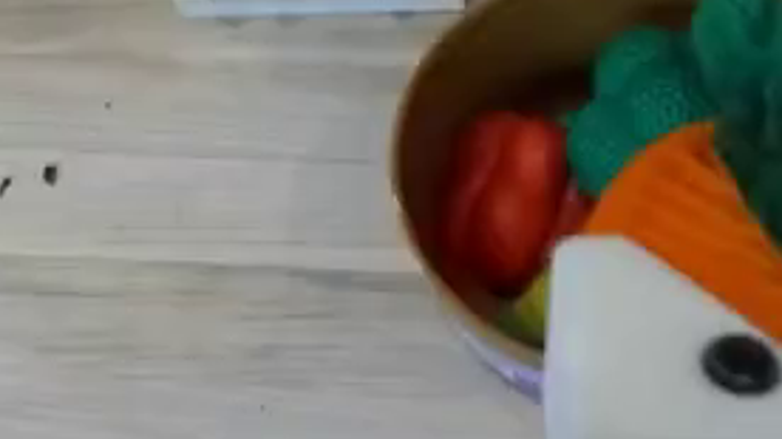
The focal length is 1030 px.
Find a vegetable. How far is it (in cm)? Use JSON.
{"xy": [511, 174], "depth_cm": 35.2}
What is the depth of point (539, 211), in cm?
34.8
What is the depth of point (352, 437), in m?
0.374
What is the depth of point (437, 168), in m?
0.360
